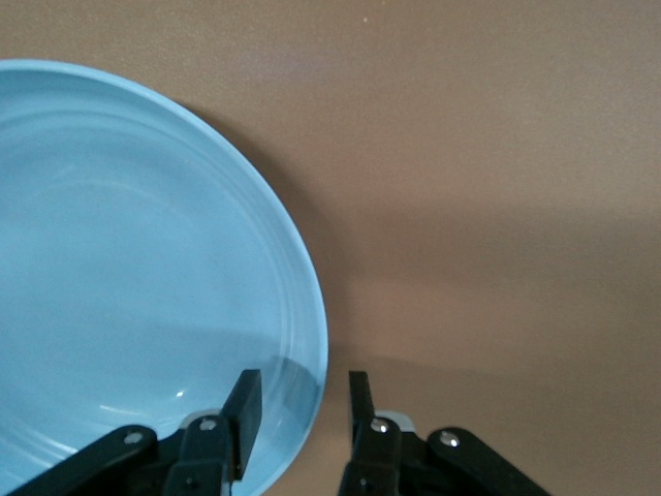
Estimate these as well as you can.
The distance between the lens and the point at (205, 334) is 17.2 cm.
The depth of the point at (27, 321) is 17.5 cm.
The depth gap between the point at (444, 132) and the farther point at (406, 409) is 3.1 cm.
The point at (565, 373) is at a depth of 17.1 cm.
